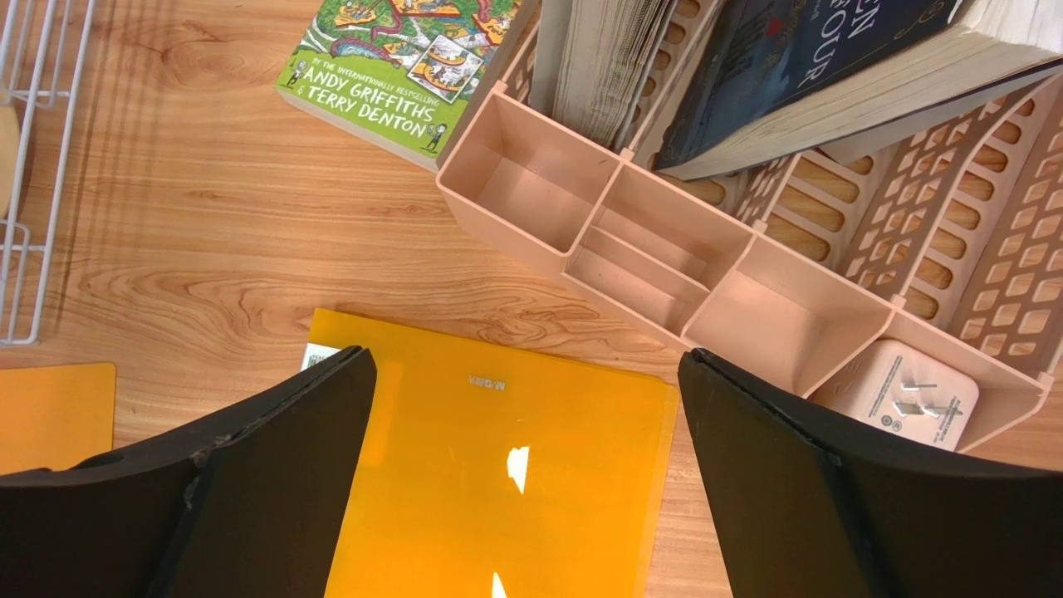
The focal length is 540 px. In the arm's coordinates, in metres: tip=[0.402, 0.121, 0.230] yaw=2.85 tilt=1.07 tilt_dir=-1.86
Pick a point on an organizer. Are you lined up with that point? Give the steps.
Organizer: pixel (634, 275)
Going straight down, the gripper lands at: (528, 381)
Gap right in the image ≈ 0.070 m
Gap up in the image ≈ 0.068 m
Image right, in the arm's axes = (cos(yaw), sin(yaw)) = (cos(2.85), sin(2.85)) = (-0.958, 0.287)
Image up, in the arm's axes = (-sin(yaw), cos(yaw)) = (-0.287, -0.958)
Move = gap right × image right + gap up × image up = 0.070 × (-0.958, 0.287) + 0.068 × (-0.287, -0.958) = (-0.087, -0.045) m
Goal = tip + move = (0.402, 0.121) + (-0.087, -0.045) = (0.315, 0.076) m
Length of the move = √((-0.087)² + (-0.045)²) = 0.098 m
Lined up (within 0.02 m)? 0.098 ≥ 0.02, so no
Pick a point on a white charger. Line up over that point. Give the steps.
White charger: pixel (898, 393)
Going straight down, the gripper lands at: (528, 381)
Gap right in the image ≈ 0.205 m
Gap up in the image ≈ -0.011 m
Image right, in the arm's axes = (cos(yaw), sin(yaw)) = (cos(2.85), sin(2.85)) = (-0.958, 0.287)
Image up, in the arm's axes = (-sin(yaw), cos(yaw)) = (-0.287, -0.958)
Move = gap right × image right + gap up × image up = 0.205 × (-0.958, 0.287) + (-0.011) × (-0.287, -0.958) = (-0.193, 0.069) m
Goal = tip + move = (0.402, 0.121) + (-0.193, 0.069) = (0.209, 0.190) m
Length of the move = √((-0.193)² + 0.069²) = 0.205 m
Lined up before moving (within 0.02 m)? 0.205 ≥ 0.02, so no
